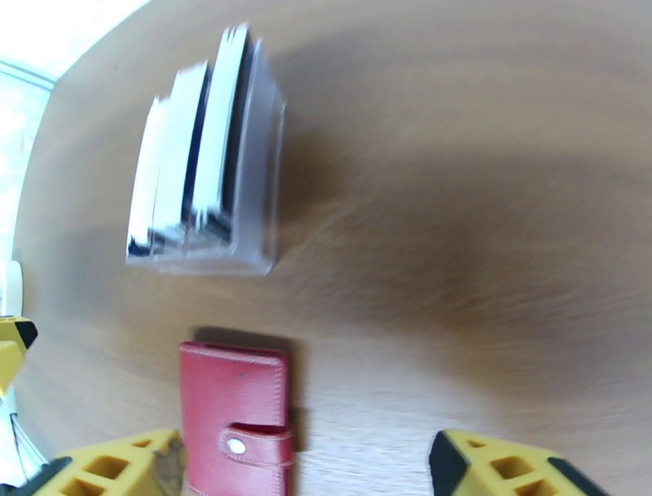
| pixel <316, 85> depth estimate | 0.192 m |
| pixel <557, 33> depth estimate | 0.132 m |
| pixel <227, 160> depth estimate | 0.121 m |
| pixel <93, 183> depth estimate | 0.287 m |
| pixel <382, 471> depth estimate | 0.159 m |
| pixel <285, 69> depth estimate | 0.203 m |
